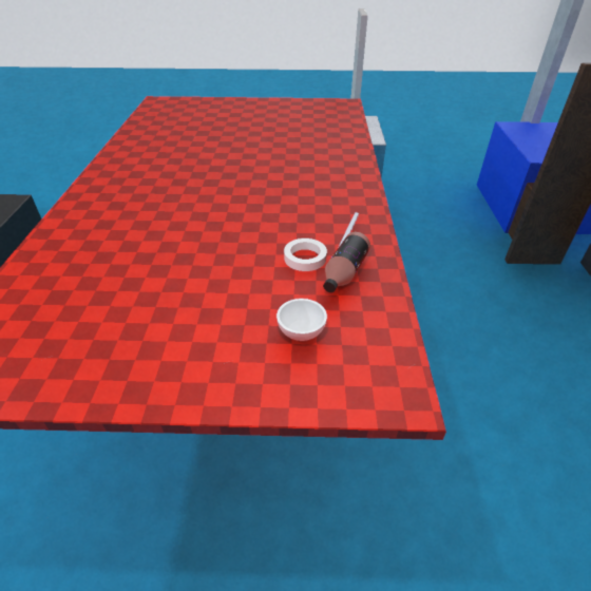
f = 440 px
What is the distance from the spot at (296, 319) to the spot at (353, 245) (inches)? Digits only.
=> 9.5
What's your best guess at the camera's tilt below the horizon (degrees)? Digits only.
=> 41
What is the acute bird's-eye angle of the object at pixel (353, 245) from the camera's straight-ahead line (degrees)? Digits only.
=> 25
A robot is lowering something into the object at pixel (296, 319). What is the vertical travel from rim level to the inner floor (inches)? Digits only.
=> 1.6
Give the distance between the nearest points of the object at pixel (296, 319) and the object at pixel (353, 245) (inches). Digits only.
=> 2.7
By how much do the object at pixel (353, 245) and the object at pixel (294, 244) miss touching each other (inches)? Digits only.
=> 1.0
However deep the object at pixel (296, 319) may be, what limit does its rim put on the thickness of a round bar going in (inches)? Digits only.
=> 3.6
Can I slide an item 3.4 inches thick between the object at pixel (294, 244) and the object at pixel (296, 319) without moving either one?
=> Yes
